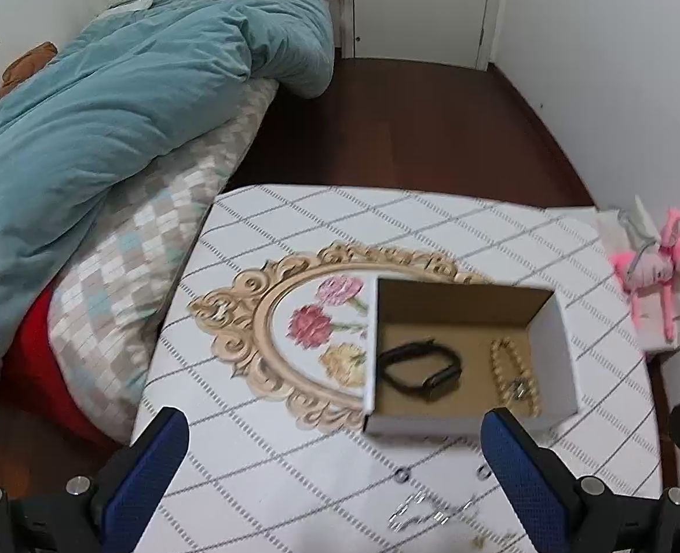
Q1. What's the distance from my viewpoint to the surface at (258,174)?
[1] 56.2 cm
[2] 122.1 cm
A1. 2

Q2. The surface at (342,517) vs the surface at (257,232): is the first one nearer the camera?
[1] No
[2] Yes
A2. 2

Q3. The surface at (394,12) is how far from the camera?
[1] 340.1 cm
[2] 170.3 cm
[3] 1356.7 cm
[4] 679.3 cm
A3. 2

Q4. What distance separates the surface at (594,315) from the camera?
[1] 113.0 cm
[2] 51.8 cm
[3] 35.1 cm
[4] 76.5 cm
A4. 3

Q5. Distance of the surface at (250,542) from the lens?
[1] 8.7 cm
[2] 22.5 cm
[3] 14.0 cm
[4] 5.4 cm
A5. 2

